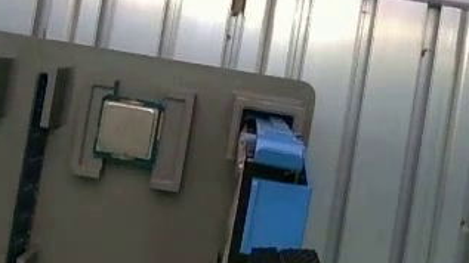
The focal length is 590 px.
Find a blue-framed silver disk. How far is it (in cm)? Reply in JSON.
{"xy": [129, 129], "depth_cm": 34.0}
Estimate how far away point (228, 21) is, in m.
0.36
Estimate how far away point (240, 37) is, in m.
0.36
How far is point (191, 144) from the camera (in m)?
0.35
